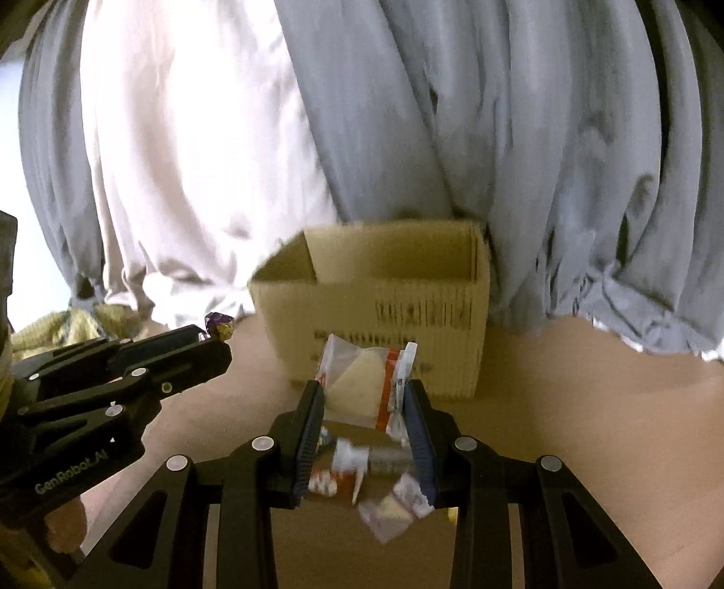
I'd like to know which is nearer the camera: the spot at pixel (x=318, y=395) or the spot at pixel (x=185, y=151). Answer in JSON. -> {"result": "spot at pixel (x=318, y=395)"}
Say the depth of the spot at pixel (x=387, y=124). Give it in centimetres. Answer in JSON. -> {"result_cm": 28.6}
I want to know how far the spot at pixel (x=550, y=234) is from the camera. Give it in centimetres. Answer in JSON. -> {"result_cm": 30.5}
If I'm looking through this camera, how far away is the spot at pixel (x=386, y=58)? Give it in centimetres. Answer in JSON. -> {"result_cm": 23.1}
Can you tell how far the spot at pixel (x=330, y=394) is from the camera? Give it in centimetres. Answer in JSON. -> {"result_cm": 12.1}
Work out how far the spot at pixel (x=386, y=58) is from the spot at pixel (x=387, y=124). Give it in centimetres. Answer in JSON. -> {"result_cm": 7.9}
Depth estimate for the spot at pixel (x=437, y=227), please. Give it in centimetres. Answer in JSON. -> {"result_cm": 33.9}
